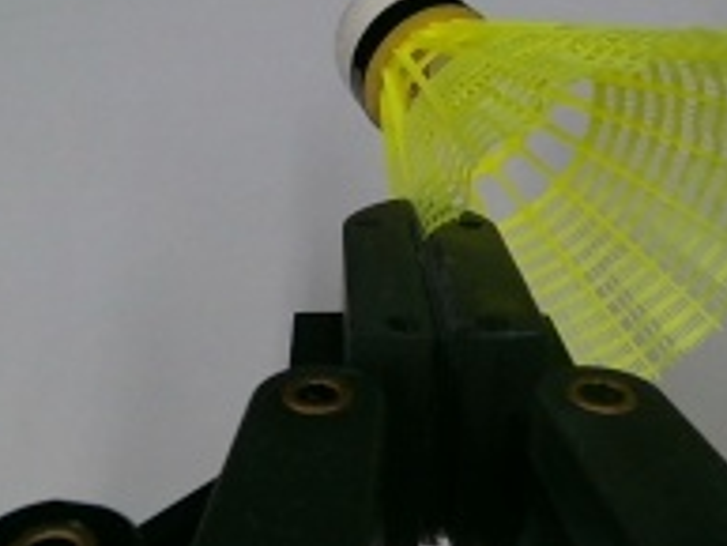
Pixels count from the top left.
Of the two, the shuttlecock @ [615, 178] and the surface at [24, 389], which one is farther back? surface at [24, 389]
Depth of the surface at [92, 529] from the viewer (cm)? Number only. 6.2
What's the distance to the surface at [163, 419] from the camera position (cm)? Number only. 21.9
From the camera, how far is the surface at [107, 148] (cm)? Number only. 27.6
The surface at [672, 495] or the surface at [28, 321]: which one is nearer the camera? surface at [672, 495]
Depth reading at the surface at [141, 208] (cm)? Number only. 25.9
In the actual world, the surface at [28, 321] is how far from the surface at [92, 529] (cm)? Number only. 20.0
